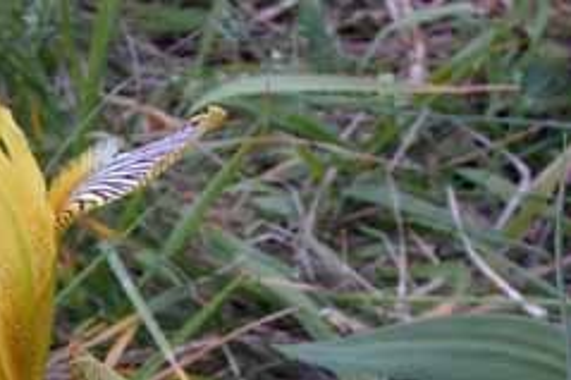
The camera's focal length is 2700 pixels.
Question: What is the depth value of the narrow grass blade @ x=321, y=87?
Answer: 52 cm.

